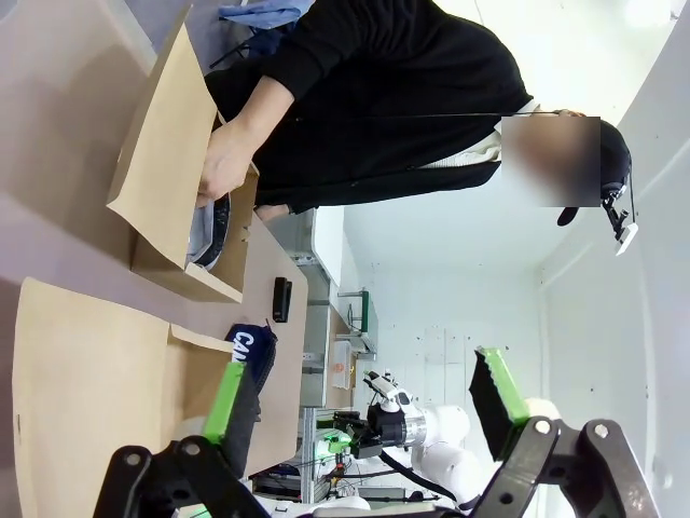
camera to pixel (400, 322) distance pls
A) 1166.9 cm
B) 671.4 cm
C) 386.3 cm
C)
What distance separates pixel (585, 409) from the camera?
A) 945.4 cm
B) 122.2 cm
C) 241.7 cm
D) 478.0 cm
C)
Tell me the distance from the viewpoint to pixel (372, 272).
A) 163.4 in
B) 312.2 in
A)
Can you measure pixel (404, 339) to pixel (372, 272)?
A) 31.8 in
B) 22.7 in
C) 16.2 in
A)
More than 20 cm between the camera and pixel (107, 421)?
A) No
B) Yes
B)
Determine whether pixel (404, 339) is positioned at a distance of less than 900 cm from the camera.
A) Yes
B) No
A)
